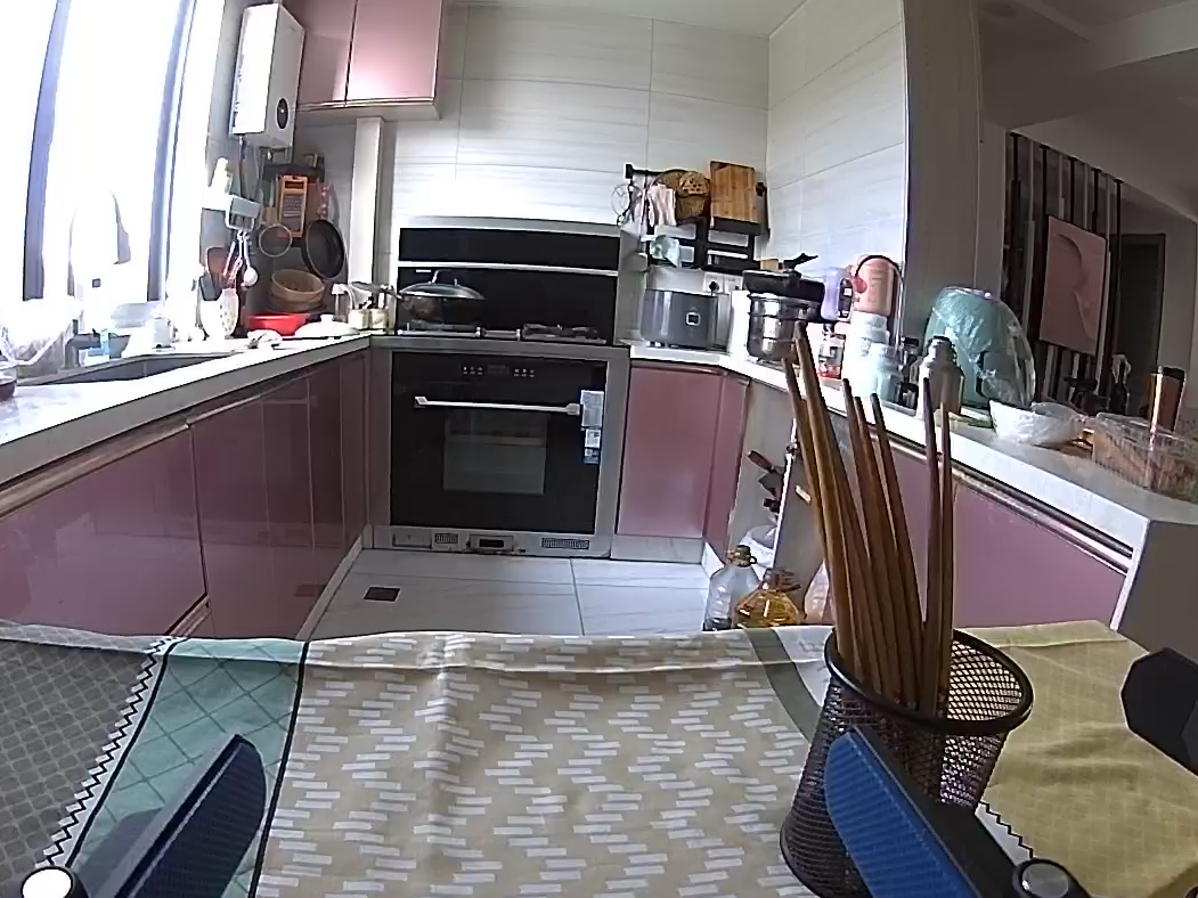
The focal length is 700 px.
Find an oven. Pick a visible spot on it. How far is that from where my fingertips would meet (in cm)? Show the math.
Where the fingertips would meet: pixel (541, 721), depth ≈ 13.1 cm
Oven: pixel (504, 434), depth ≈ 245.5 cm
Forward = object depth - fingertip depth = 245.5 - 13.1 = 232.4 cm
Right of the fingertips ≈ -13.5 cm
Down from the fingertips ≈ -40.1 cm
Total distance = √(forward² + right² + down²) = √(232.4² + (-13.5)² + (-40.1)²) = 236.2 cm
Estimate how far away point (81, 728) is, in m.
0.30
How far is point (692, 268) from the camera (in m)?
2.75
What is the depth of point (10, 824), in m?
0.23
